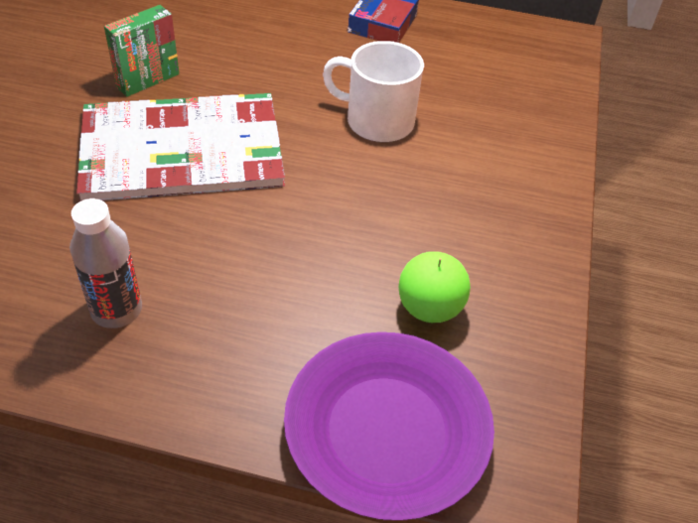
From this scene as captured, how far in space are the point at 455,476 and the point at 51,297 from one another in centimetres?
42.6

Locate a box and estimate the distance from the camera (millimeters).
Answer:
(142, 50), 958 millimeters

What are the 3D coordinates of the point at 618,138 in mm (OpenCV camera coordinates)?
(699, -320, 2054)

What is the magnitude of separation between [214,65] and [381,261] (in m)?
0.392

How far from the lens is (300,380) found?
708 mm

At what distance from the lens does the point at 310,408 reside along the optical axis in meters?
0.700

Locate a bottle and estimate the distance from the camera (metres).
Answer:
(104, 266), 0.692 metres

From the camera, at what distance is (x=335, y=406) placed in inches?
28.07

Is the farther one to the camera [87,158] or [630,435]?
[630,435]

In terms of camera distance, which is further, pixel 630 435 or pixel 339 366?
pixel 630 435

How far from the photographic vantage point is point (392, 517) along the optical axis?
0.629 metres

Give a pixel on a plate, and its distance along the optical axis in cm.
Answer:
(388, 426), 70.3 cm

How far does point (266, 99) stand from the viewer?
3.207ft

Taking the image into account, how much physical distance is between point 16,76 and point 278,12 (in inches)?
14.51

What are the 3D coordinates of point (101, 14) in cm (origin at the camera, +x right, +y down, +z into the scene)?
(-34.7, -34.7, 110.3)

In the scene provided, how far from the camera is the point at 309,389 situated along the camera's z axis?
709 millimetres

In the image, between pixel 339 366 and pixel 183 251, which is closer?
pixel 339 366

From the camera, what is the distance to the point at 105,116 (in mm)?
940

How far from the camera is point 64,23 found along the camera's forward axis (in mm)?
1084

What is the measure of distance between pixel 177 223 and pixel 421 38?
0.472 metres
